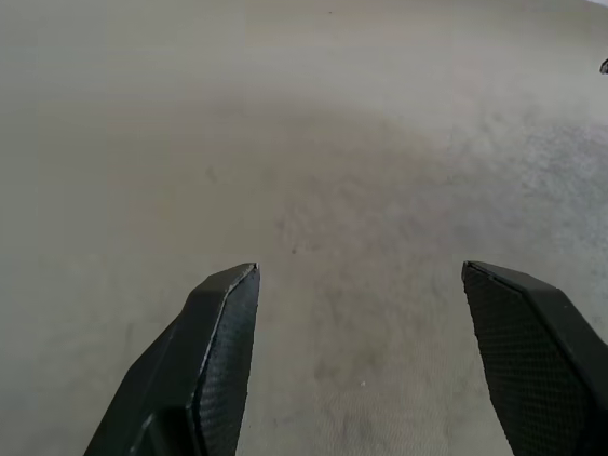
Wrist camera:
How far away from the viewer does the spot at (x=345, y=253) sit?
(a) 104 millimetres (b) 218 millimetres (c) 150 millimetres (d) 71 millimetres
(b)
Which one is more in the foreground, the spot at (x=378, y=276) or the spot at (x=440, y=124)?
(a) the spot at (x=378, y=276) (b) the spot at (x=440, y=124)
(a)
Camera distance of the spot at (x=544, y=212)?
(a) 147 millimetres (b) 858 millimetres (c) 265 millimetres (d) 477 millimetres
(c)
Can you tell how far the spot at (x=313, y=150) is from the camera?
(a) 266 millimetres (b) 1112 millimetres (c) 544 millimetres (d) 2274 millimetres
(a)
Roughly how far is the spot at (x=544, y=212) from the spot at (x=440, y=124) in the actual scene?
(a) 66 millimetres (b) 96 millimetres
(b)
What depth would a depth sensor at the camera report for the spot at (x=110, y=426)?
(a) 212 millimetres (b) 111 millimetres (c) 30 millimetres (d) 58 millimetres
(d)
